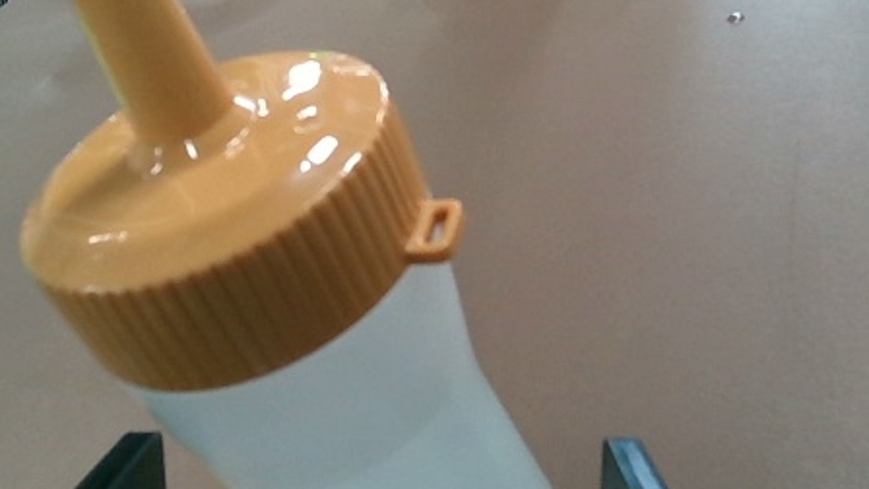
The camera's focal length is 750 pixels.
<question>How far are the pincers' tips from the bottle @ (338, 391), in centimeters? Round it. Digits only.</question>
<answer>8</answer>
